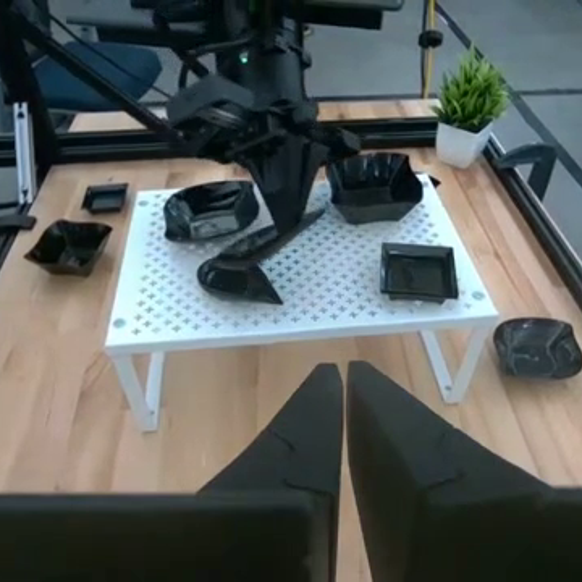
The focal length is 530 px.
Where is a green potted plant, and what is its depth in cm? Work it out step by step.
Position in the image: (472, 97)
Endpoints: (439, 157), (489, 65)
Apparent size = √((489 − 439)² + (157 − 65)²) = 105 px
True size ≈ 15.1 cm
Depth = focal length × true size ÷ apparent size = 530 × 15.1 ÷ 105 = 76.2 cm
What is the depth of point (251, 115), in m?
0.385
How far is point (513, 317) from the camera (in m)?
0.612
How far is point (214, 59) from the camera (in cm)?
42.9
